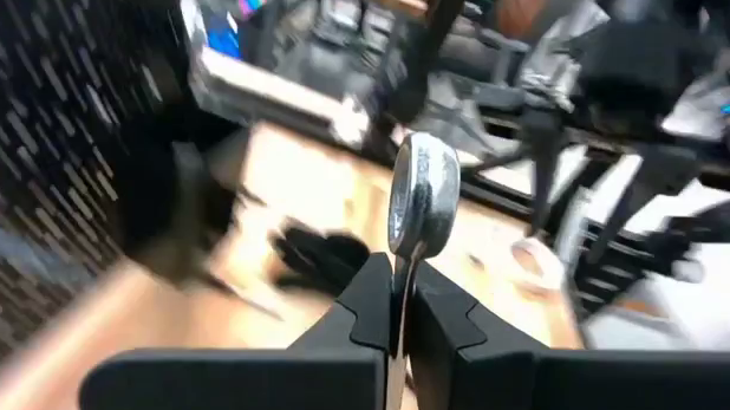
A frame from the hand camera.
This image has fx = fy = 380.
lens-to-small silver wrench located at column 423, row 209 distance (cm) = 8.0
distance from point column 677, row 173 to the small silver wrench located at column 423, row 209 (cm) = 23.5
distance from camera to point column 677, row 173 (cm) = 23.2
